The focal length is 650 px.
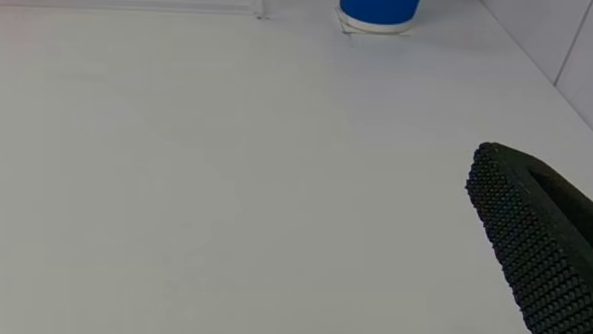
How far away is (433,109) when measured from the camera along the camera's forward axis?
0.445 m

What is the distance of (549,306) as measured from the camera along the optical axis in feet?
0.340

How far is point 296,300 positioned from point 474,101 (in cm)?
23.0

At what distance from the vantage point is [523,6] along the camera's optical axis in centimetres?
54.2

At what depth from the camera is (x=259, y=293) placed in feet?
0.944

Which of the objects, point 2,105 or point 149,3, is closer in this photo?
point 2,105

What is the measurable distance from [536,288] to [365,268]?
20.5cm

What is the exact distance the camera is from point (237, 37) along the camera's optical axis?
49.6 cm

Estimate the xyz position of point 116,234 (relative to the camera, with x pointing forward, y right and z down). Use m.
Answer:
(0.303, -0.087, 0.033)

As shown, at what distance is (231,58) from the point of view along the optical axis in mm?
465

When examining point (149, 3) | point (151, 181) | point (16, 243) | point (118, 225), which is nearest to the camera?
point (16, 243)

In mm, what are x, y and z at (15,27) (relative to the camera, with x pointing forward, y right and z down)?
(466, -212, -106)

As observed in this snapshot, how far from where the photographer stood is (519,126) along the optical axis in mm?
440

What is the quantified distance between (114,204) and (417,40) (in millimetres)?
298

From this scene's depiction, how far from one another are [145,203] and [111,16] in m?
0.234

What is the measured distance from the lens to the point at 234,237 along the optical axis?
315mm

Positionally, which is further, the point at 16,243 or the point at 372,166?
the point at 372,166

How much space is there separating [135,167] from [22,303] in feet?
0.359

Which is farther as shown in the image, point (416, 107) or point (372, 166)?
point (416, 107)

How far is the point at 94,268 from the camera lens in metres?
0.282

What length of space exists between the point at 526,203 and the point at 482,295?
211 millimetres

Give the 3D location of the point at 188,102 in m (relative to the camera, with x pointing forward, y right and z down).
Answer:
(0.409, -0.069, -0.041)

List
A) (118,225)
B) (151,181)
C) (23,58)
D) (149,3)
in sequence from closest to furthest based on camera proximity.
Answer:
(118,225) < (151,181) < (23,58) < (149,3)
